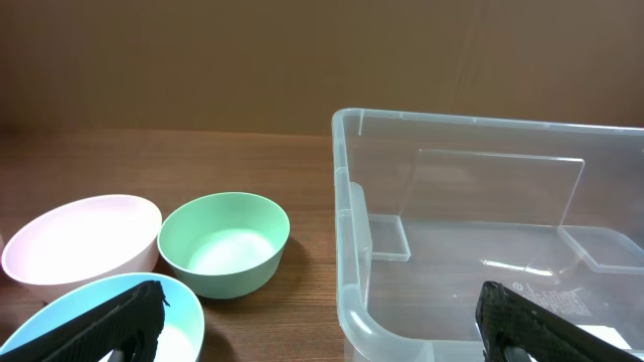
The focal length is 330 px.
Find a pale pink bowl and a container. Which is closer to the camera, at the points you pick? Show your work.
Pale pink bowl: pixel (86, 242), depth ≈ 32.5 cm
Container: pixel (224, 232), depth ≈ 36.1 cm
Compare the depths: 32.5 < 36.1
Closer: pale pink bowl
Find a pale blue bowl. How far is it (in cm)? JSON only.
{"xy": [182, 335], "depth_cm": 25.2}
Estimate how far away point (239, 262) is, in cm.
33.0
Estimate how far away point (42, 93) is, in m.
0.552
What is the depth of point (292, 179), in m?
0.477
